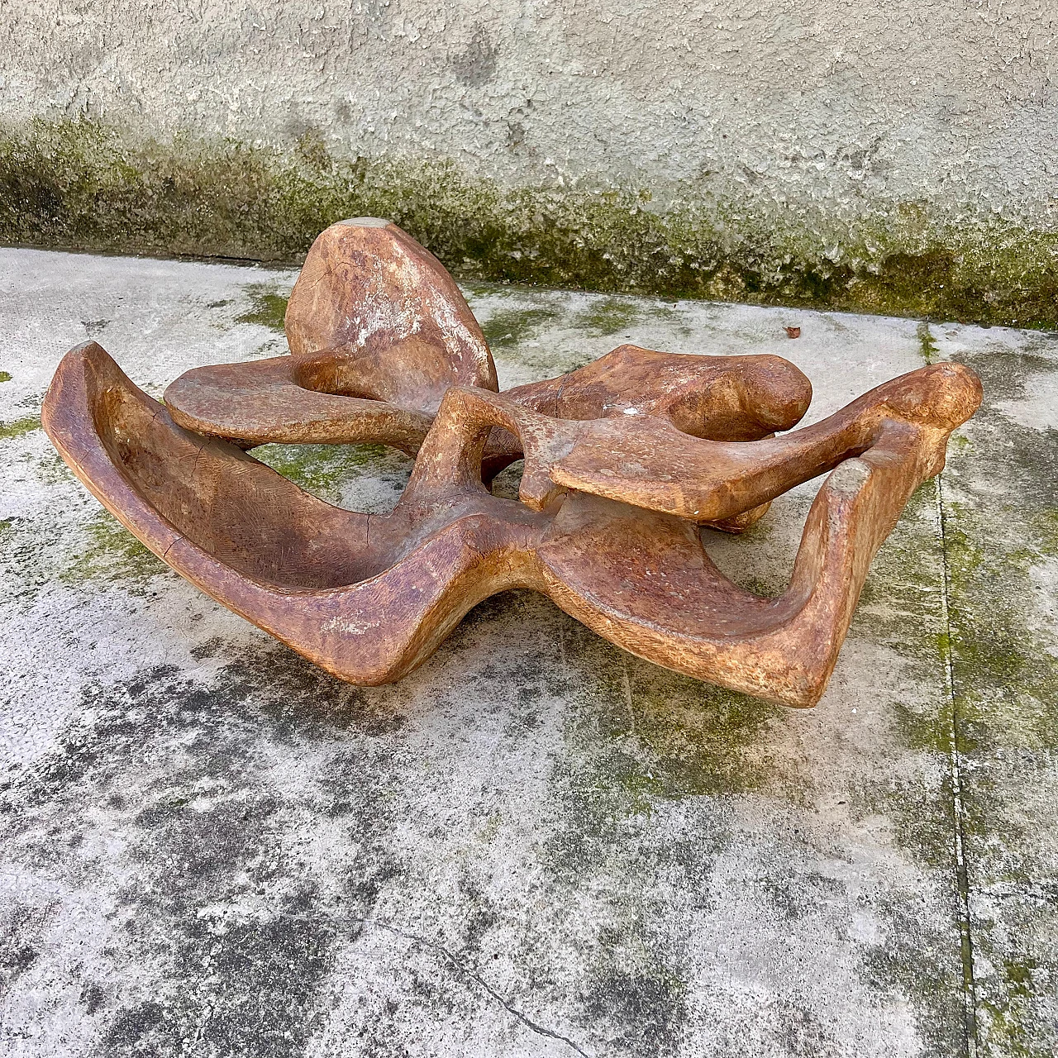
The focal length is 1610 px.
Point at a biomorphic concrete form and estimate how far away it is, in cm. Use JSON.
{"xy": [474, 539], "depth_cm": 184.2}
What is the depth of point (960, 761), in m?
1.797
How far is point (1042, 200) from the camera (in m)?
2.760
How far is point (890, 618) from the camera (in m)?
2.008
